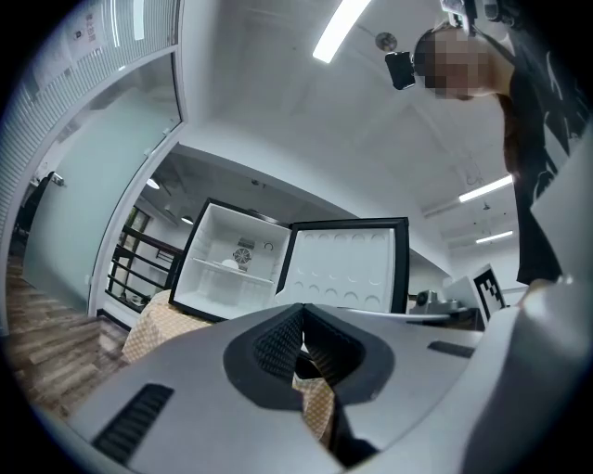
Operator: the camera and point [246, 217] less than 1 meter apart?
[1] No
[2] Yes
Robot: 2
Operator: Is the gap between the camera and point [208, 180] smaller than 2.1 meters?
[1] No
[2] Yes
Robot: 1
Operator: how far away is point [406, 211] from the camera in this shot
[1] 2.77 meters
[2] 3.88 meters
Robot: 1
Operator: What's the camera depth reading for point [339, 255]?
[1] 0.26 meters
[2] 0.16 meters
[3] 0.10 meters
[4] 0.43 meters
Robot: 4
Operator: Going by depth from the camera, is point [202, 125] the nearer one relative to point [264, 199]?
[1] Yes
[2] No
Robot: 1
